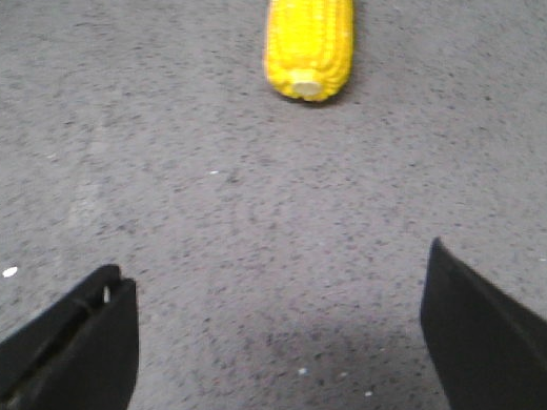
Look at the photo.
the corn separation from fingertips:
202mm
